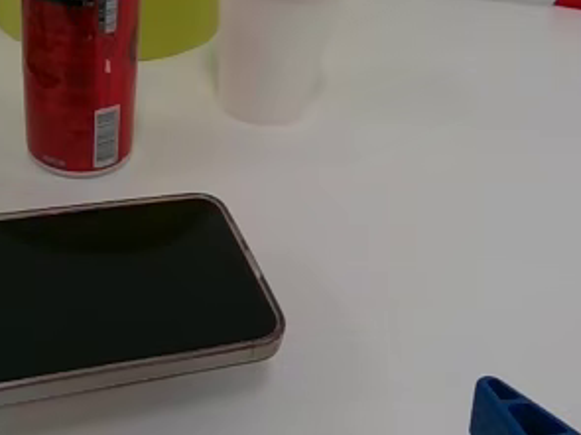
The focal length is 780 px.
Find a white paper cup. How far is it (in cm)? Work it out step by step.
Pixel: (276, 18)
Opposite edges: (219, 33), (327, 33)
Span in pixels = 327 - 219 = 108 px
Real span ≈ 5.6 cm
Depth = focal length * real span / span in pixels = 780 * 5.6 / 108 = 40.4 cm
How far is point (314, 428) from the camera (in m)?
0.270
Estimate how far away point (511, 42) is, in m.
0.554
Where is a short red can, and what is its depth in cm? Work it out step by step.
Pixel: (79, 6)
Opposite edges: (24, 53), (136, 53)
Span in pixels = 136 - 24 = 112 px
Real span ≈ 5.0 cm
Depth = focal length * real span / span in pixels = 780 * 5.0 / 112 = 34.8 cm
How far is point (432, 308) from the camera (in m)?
0.324
